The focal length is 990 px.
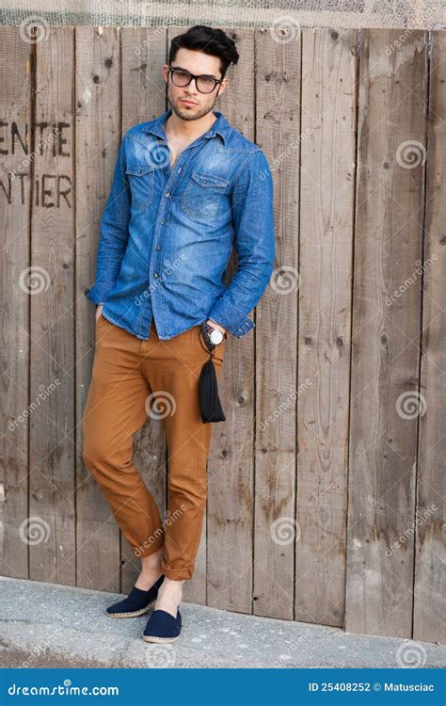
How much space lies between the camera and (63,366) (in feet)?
13.2

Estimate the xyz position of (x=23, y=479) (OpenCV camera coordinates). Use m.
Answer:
(-0.83, 0.53, 4.14)

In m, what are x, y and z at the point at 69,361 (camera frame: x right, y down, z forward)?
(-0.62, 0.03, 4.01)

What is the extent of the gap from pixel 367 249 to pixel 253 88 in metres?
0.72

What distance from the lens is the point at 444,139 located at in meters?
3.42

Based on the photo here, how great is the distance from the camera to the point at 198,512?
145 inches

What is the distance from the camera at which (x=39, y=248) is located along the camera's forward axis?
3.99 m

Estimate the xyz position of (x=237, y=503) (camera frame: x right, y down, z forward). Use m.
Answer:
(0.06, 0.59, 3.87)

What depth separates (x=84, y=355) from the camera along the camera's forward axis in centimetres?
399

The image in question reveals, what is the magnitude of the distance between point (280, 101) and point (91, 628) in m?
2.11

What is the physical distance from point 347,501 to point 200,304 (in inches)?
36.5

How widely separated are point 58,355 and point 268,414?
91cm

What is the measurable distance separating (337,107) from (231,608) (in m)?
1.97

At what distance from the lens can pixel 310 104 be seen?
11.7ft

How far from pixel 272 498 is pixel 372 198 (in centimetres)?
120

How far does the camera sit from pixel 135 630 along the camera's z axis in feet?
12.4

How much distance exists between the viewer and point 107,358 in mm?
3670

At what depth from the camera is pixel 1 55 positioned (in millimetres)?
3934
